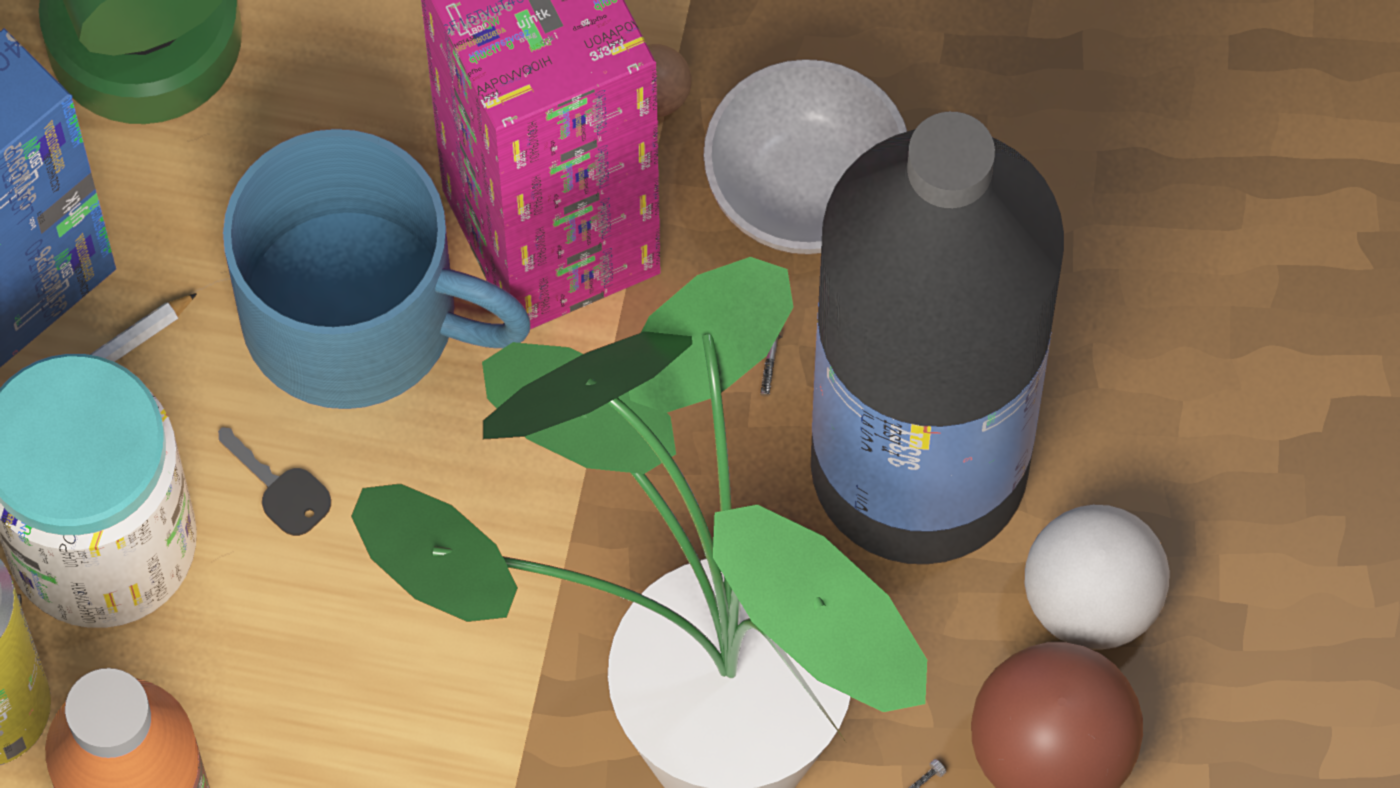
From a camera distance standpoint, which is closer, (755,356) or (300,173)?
(755,356)

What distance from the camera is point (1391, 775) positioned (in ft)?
7.150

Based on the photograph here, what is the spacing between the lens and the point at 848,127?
2271 millimetres

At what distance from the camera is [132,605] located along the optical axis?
85.80 inches

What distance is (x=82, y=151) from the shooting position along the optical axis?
7.025 feet

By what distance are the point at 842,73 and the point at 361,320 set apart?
0.720 feet

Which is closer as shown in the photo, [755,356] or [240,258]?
[755,356]

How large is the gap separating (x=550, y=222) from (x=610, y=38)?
11.4 cm

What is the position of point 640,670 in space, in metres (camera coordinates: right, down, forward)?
(-0.023, 0.105, 2.107)

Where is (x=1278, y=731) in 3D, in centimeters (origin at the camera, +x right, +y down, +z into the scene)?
(22.8, 13.3, 218.6)

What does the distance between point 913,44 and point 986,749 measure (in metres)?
0.323

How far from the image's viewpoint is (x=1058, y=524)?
7.114 ft

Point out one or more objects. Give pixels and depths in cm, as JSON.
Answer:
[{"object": "bowl", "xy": [792, 147], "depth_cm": 227.2}, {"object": "jar", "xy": [91, 492], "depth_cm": 209.5}]

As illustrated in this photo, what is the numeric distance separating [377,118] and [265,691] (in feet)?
0.821

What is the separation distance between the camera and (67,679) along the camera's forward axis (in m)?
2.193

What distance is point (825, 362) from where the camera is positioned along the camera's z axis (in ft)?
6.829

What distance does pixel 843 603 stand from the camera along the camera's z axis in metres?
1.820

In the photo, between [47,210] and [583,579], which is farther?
[47,210]
